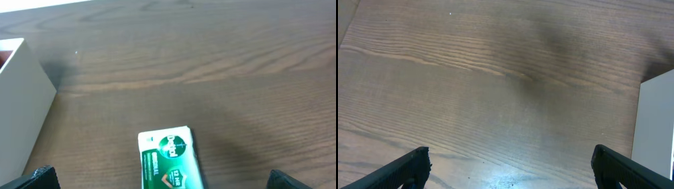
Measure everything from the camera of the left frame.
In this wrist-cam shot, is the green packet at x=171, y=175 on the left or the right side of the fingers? Right.
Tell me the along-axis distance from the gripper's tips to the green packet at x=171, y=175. 8.2 cm.
